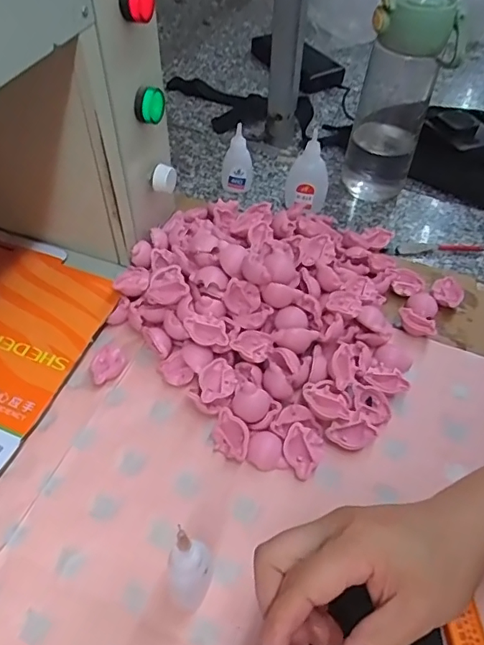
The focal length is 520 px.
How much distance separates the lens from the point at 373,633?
0.775ft

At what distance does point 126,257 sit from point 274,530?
26.9cm

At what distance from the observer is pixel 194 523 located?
0.350 meters

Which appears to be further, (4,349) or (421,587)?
(4,349)

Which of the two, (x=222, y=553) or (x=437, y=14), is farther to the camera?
(x=437, y=14)

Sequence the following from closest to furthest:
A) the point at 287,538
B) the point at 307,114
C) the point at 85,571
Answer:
the point at 287,538 < the point at 85,571 < the point at 307,114

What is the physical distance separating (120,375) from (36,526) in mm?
122

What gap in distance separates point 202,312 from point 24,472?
17.5 centimetres

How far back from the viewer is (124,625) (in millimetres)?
311

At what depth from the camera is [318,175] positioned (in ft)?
1.778

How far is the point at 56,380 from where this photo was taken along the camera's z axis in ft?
1.306

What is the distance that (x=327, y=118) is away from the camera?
68.2cm

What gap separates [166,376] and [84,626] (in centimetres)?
17.7

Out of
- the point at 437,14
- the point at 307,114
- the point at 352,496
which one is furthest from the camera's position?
the point at 307,114

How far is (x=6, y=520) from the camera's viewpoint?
0.344 metres

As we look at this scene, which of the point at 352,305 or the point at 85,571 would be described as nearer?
the point at 85,571

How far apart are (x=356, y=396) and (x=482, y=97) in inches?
20.43

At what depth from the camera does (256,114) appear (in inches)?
26.49

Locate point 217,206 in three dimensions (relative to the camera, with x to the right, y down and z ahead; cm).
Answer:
(-2.4, -11.6, 51.7)

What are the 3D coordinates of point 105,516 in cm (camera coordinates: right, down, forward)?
(-9.3, 13.2, 35.2)

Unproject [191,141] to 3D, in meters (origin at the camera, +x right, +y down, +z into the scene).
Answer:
(-0.063, -0.226, 0.643)

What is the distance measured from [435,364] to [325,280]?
0.382 ft

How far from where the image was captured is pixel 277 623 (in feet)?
0.781
